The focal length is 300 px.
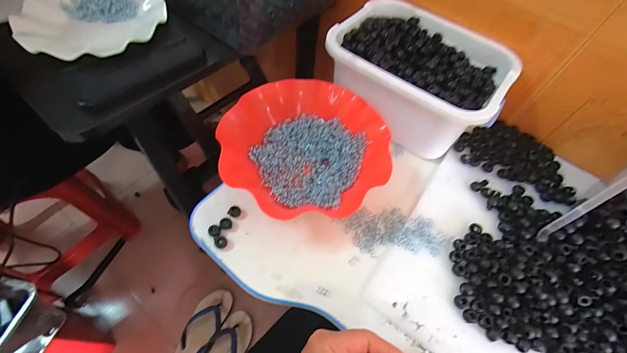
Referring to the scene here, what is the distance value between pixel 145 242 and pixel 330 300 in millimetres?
888

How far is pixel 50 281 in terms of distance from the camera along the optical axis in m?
0.839

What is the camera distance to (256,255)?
0.375 meters

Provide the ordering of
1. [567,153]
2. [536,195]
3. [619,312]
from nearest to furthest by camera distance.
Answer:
[619,312] < [536,195] < [567,153]

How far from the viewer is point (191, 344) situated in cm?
84.1

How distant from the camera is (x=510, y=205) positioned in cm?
41.1

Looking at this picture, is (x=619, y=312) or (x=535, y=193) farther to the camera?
(x=535, y=193)

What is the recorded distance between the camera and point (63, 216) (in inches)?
41.00

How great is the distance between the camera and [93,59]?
0.367 m

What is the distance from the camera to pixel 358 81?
421 mm

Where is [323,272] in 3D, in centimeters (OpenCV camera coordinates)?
(1.2, 11.9, 36.7)

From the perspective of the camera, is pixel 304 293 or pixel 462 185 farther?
pixel 462 185

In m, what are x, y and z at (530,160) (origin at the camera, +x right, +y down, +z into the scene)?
(0.337, -0.025, 0.460)

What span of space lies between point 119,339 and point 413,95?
3.350 ft

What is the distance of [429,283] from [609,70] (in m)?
0.367

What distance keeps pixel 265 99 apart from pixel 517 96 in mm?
406

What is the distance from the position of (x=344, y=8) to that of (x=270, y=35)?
23.3 centimetres

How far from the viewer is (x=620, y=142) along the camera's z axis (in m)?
0.432

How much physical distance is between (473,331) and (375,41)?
1.402 ft

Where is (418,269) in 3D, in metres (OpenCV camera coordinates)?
(0.129, 0.114, 0.366)

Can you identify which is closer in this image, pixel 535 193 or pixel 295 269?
pixel 295 269

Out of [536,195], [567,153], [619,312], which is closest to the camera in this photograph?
[619,312]

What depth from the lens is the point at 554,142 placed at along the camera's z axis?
19.27 inches
